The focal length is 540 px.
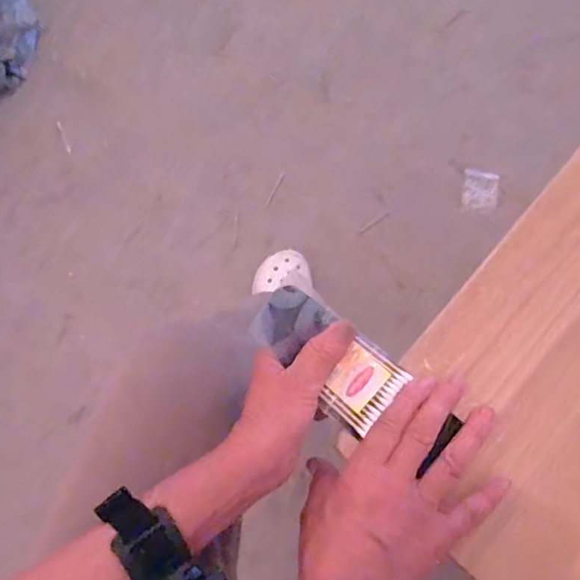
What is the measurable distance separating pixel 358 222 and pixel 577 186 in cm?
56.2

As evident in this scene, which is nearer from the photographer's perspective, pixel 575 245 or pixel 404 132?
pixel 575 245

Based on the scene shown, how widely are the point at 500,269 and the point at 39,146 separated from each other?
2.928ft

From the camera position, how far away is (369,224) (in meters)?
1.01

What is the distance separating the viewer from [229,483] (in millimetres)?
350

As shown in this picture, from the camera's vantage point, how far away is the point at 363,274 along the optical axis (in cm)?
95.2

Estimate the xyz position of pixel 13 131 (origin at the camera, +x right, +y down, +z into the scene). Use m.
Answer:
(-0.523, -0.298, 1.016)

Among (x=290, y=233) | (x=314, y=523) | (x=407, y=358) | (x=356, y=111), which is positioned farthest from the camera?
(x=356, y=111)

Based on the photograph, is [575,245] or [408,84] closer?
[575,245]

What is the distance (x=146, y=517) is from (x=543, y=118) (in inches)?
40.19

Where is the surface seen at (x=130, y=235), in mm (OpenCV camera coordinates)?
(-288, -99, 970)

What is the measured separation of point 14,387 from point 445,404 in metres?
0.79

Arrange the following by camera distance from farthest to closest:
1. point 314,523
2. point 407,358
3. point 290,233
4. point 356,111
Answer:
1. point 356,111
2. point 290,233
3. point 407,358
4. point 314,523

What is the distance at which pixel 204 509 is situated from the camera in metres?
0.34

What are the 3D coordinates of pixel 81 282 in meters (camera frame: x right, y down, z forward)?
(-0.367, -0.014, 0.946)

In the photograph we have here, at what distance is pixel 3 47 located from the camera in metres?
1.04

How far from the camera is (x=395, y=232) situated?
0.99m

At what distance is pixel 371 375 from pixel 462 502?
0.10m

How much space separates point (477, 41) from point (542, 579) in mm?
1062

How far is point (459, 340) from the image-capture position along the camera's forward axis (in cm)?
41.7

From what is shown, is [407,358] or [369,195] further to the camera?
[369,195]

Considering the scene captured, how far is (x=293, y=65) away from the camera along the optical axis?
1.12 metres

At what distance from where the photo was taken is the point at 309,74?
1.11m
